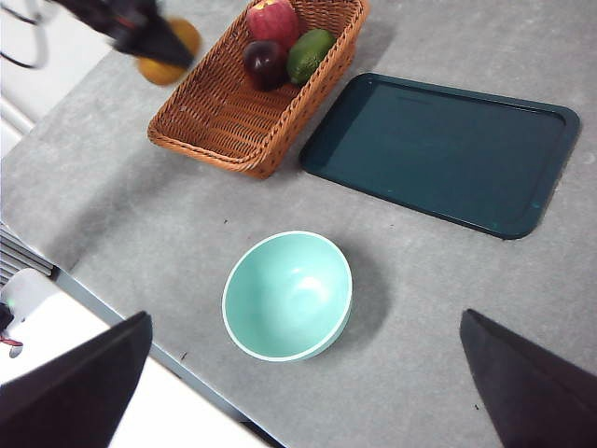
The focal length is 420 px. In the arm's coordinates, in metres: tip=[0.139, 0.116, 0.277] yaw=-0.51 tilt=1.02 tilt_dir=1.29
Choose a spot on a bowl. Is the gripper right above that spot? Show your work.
Bowl: pixel (287, 295)
Going straight down, the gripper lands at: (421, 447)
Error right in the image ≈ -0.108 m
Error up in the image ≈ 0.136 m
Image right, in the arm's axes = (cos(yaw), sin(yaw)) = (cos(-0.51), sin(-0.51)) = (0.873, -0.488)
Image up, in the arm's axes = (-sin(yaw), cos(yaw)) = (0.488, 0.873)
Move = error right * image right + error up * image up = -0.108 * (0.873, -0.488) + 0.136 * (0.488, 0.873) = (-0.028, 0.171) m
New position = tip + move = (0.139, 0.116) + (-0.028, 0.171) = (0.111, 0.287) m
Length of the move = sqrt((-0.028)^2 + 0.171^2) = 0.173 m
Lined up (within 0.02 m)? 0.173 >= 0.02, so no
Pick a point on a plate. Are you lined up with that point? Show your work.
Plate: pixel (438, 154)
Going straight down, the gripper lands at: (421, 447)
Error right in the image ≈ 0.061 m
Error up in the image ≈ 0.274 m
Image right, in the arm's axes = (cos(yaw), sin(yaw)) = (cos(-0.51), sin(-0.51)) = (0.873, -0.488)
Image up, in the arm's axes = (-sin(yaw), cos(yaw)) = (0.488, 0.873)
Move = error right * image right + error up * image up = 0.061 * (0.873, -0.488) + 0.274 * (0.488, 0.873) = (0.187, 0.209) m
New position = tip + move = (0.139, 0.116) + (0.187, 0.209) = (0.326, 0.325) m
Length of the move = sqrt(0.187^2 + 0.209^2) = 0.280 m
Lined up (within 0.02 m)? 0.280 >= 0.02, so no
